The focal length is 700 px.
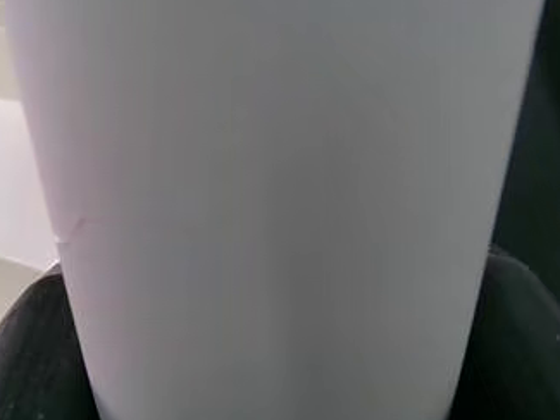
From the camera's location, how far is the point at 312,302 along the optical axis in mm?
52

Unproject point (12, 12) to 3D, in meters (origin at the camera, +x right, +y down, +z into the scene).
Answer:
(-0.021, -0.015, 0.052)

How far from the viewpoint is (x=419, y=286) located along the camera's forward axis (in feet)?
0.181

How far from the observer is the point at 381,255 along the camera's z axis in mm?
53

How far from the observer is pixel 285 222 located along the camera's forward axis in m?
0.051

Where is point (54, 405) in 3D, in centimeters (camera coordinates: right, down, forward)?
(-1.9, 1.7, 5.7)

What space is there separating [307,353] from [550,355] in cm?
2.2

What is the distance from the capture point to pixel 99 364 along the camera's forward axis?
0.059 metres

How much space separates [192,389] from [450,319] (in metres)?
0.022

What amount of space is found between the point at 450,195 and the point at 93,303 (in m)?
0.029

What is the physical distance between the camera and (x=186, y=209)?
0.050 meters

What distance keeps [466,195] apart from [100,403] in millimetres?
36

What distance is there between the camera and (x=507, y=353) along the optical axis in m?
0.062

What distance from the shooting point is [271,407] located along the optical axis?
0.055 meters

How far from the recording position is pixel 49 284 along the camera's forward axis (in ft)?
0.226

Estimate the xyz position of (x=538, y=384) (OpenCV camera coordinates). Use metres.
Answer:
(0.021, 0.014, 0.060)
